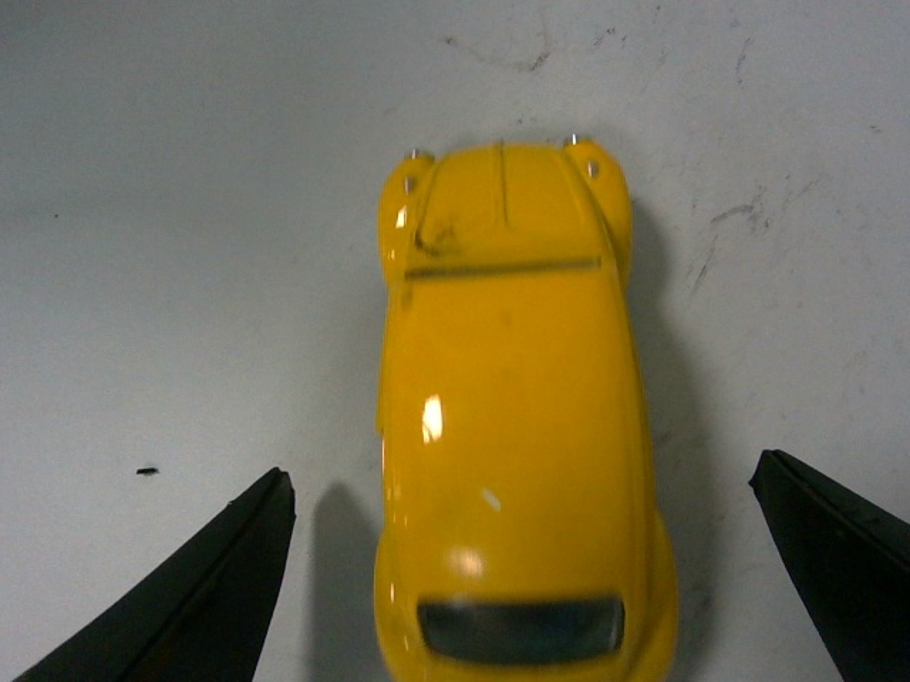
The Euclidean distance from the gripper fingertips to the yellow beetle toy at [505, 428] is 0.024 m.
